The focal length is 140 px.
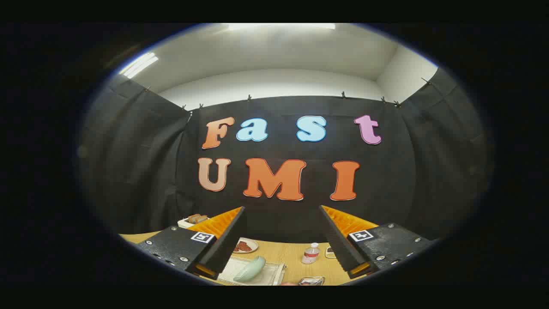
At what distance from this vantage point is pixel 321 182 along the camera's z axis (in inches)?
26.76

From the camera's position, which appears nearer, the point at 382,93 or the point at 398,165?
the point at 398,165

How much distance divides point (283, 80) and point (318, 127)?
2.801 feet

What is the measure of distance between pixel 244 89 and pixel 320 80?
2.513 ft

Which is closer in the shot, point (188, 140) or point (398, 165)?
point (398, 165)

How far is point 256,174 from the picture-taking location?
2.464ft

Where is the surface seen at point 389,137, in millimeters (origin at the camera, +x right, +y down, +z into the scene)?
(672, -160, 648)

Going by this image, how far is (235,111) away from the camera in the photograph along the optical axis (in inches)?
34.75

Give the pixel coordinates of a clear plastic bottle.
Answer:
[310, 252]

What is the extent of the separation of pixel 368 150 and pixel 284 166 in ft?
1.574

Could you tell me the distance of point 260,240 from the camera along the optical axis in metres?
0.596

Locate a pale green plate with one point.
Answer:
[250, 269]

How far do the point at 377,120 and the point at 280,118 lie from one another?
0.609 m

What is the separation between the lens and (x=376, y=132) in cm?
66.9

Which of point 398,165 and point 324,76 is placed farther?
point 324,76

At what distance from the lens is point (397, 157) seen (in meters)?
0.619

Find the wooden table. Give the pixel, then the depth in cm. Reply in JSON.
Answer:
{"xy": [291, 255], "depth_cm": 46.4}

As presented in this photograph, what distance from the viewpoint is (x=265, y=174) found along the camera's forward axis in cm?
74.2

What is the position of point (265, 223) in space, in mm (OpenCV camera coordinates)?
(-72, 389, 683)

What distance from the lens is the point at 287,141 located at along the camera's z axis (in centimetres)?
75.8

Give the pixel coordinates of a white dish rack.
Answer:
(269,274)
